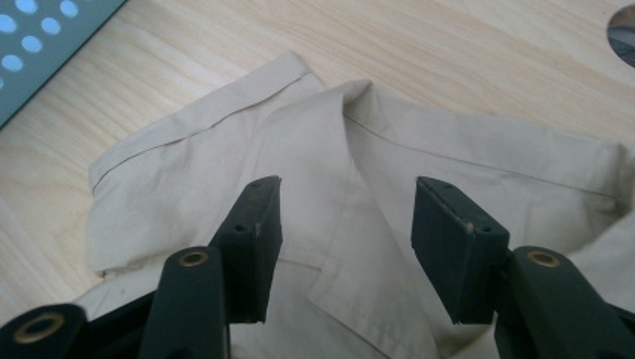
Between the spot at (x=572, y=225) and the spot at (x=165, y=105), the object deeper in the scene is the spot at (x=165, y=105).
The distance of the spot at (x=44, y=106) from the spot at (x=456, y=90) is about 25cm.
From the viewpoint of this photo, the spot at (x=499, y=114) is 17cm away.
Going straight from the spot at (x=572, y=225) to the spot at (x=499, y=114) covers 6cm.
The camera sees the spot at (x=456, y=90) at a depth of 18cm.
